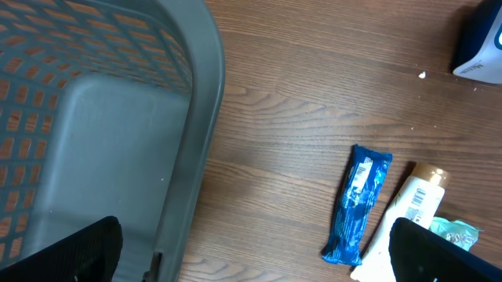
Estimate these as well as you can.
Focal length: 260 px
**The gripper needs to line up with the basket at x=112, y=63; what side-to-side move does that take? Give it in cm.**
17.9 centimetres to the left.

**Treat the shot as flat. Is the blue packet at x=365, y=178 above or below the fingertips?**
The blue packet at x=365, y=178 appears above the fingertips in the shot.

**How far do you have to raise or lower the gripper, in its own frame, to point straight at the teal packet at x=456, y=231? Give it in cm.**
The gripper should go 21.5 centimetres down.

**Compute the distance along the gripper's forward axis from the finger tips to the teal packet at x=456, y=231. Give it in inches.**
8.3 inches ahead.

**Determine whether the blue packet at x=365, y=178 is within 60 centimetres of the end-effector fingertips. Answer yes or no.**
yes

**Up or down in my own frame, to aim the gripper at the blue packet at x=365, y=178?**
It's down in the gripper's frame.

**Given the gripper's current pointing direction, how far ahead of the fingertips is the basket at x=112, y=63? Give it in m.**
0.265 metres along the approach axis.

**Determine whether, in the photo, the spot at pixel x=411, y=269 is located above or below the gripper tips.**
In the photo, the spot at pixel x=411, y=269 is below the gripper tips.

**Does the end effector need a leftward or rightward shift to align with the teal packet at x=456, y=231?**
Easy: right.

